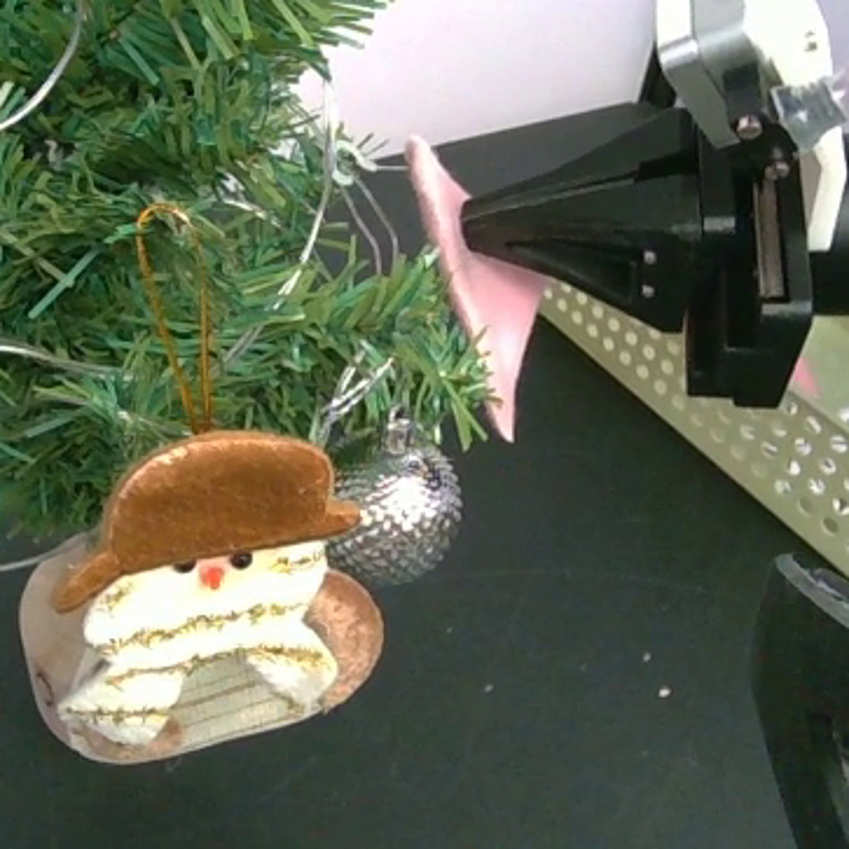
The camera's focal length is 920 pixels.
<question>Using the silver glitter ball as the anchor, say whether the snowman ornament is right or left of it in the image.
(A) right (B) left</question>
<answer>(B)</answer>
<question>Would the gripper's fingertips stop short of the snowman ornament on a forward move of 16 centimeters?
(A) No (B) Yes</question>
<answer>(A)</answer>
